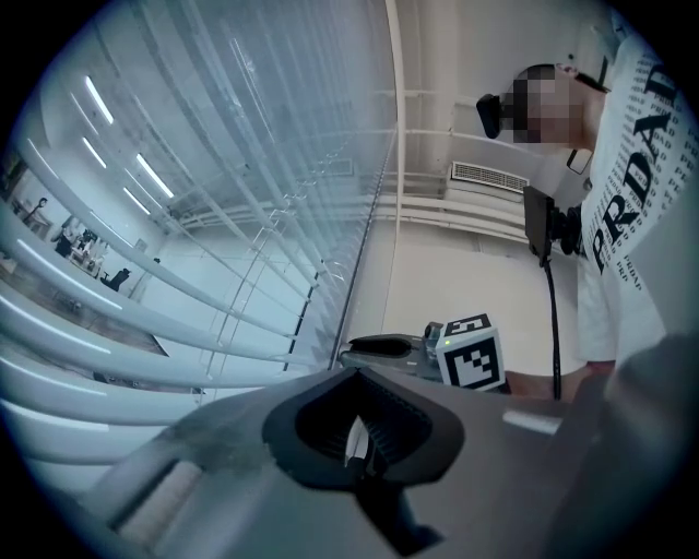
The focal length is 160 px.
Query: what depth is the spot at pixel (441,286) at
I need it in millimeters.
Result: 1536 mm
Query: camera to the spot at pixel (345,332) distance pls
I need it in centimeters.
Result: 23.6 cm
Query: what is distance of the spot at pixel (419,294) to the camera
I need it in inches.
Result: 59.5 in
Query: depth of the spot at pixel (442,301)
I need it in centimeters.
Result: 145.7 cm
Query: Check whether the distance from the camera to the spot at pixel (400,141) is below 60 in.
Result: Yes
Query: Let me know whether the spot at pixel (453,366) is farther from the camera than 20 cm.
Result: No
